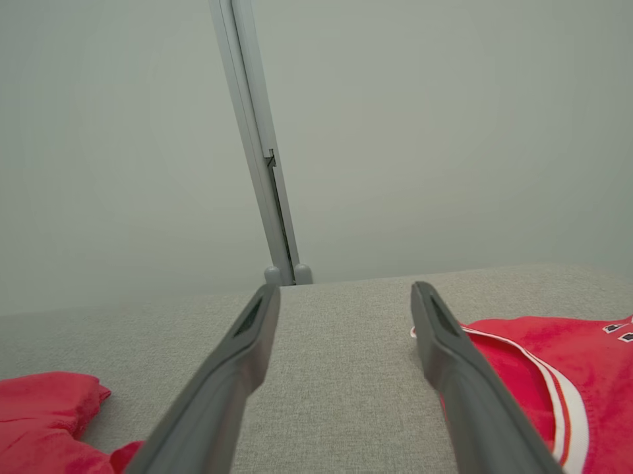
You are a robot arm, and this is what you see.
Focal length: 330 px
Question: is the point at (x=569, y=170) further away than 1000 millimeters from cam
Yes or no?
Answer: No

Question: From where this photo was taken, how far away is the point at (x=151, y=164)? No need to be exact.
Answer: Roughly 712 millimeters

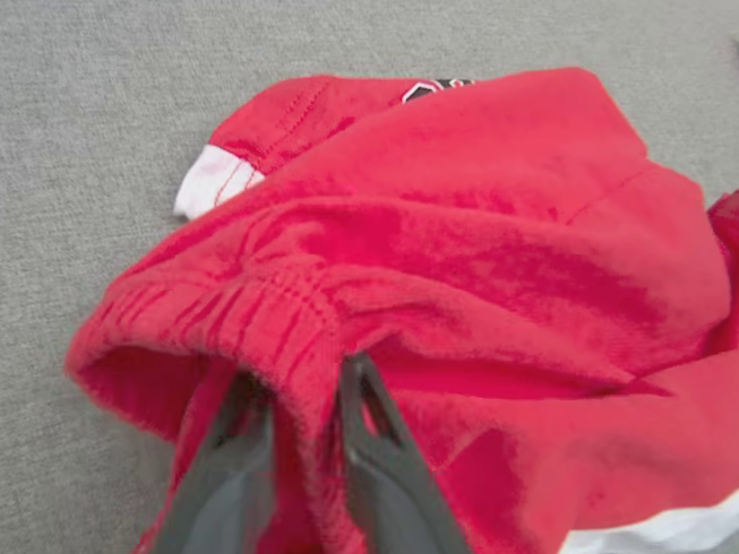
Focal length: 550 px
Question: is the point at (x=480, y=148) further away than 88 millimeters from cam
Yes or no?
Answer: Yes

Question: From where this photo was taken, how far away is the point at (x=716, y=17)? No need to be exact.
Answer: Roughly 420 millimeters

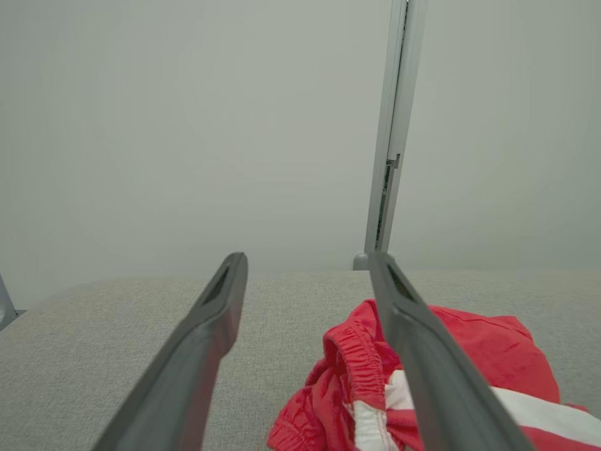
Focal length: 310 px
Question: is the point at (x=431, y=343) further away than 100 millimeters from cam
Yes or no?
Answer: No

Question: From where this photo was taken, how far away is the point at (x=19, y=430)? No need to be exact.
Answer: Roughly 224 millimeters

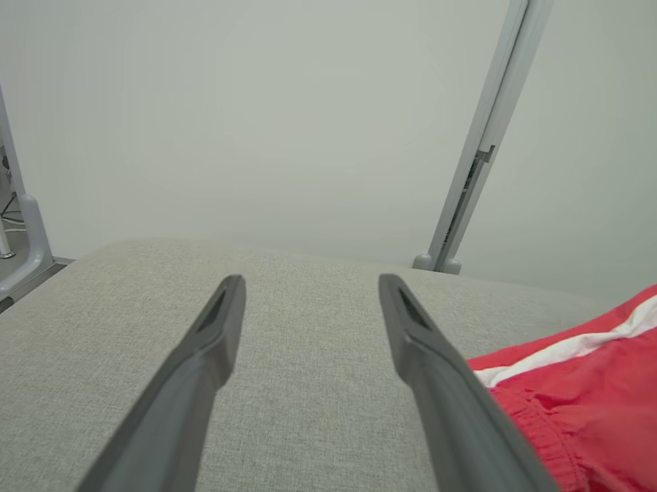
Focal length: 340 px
Question: is the point at (x=101, y=162) further away than 1000 millimeters from cam
Yes or no?
Answer: No

Question: From where this photo was taken, how far away is the point at (x=430, y=121)? No need to be exact.
Answer: Roughly 680 millimeters

